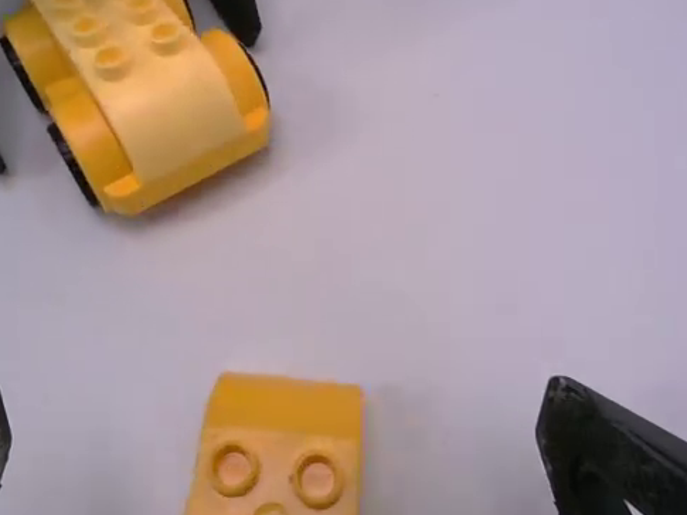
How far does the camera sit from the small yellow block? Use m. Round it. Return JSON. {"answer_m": 0.11}
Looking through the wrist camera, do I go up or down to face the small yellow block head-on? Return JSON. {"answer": "down"}
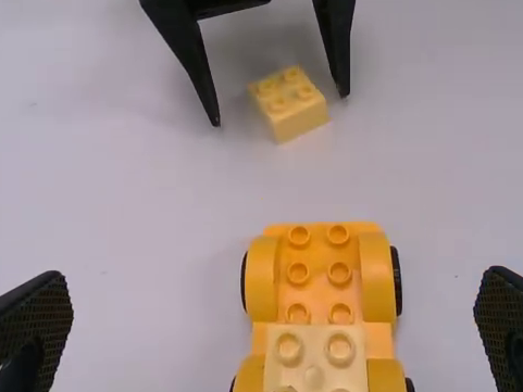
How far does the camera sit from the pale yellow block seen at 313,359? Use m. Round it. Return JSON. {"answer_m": 0.13}
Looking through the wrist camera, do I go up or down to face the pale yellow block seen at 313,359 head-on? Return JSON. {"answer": "down"}
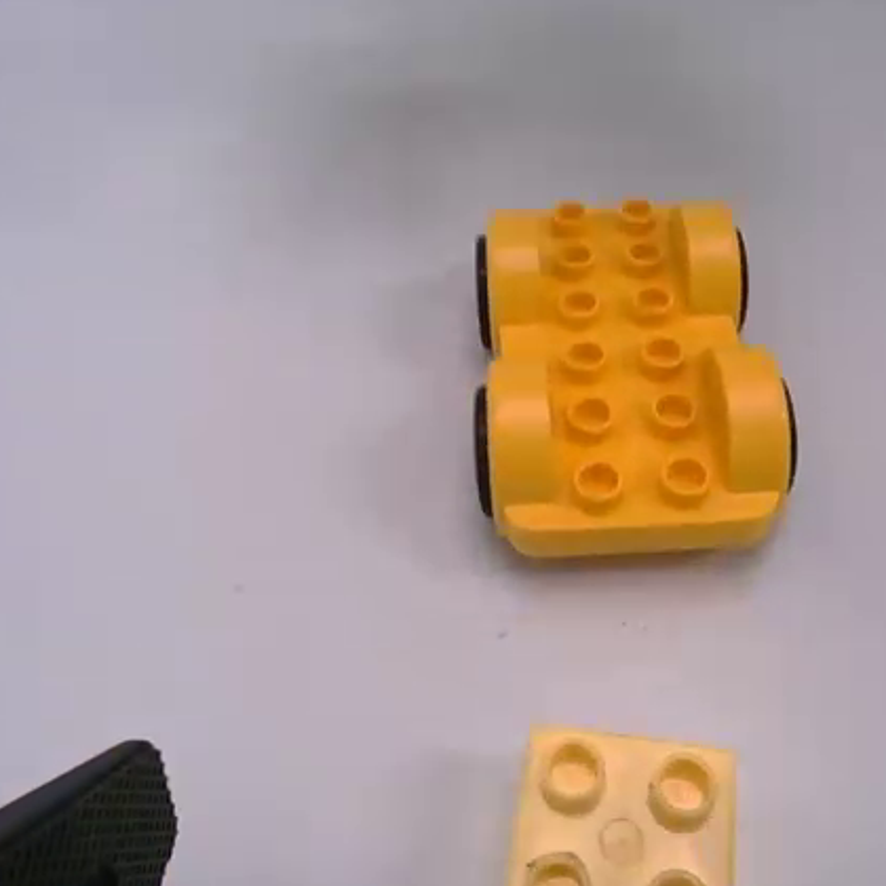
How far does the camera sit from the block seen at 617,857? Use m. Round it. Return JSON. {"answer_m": 0.12}
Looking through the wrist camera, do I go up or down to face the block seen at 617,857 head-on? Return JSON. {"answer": "down"}
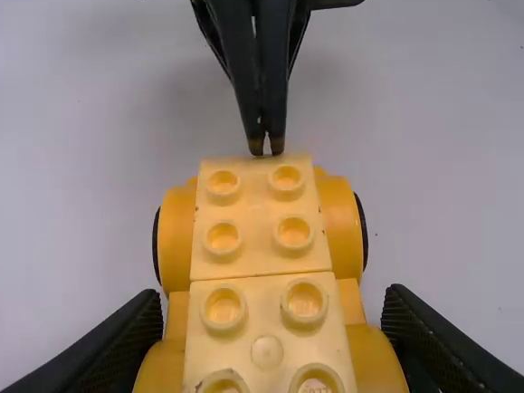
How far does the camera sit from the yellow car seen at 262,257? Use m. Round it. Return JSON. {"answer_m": 0.08}
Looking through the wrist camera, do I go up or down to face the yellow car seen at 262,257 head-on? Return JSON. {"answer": "up"}
